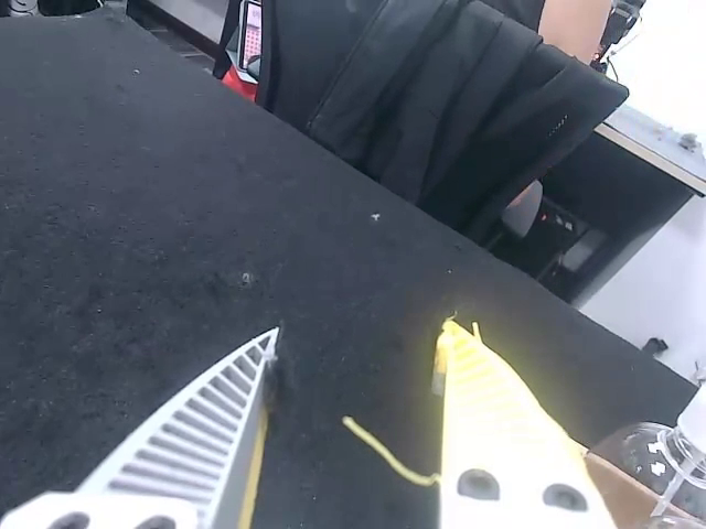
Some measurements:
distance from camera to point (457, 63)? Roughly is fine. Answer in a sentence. That's 20 inches.
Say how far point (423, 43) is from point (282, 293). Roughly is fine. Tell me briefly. 13 inches
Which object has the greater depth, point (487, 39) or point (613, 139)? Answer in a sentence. It's point (613, 139).
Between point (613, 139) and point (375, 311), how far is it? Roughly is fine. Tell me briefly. Estimated: 62 inches.
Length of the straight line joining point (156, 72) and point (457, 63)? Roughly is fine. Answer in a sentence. I get 11 inches.
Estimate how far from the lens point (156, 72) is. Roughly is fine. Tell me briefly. Maybe 18 inches.
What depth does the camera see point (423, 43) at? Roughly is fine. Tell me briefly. About 20 inches from the camera.
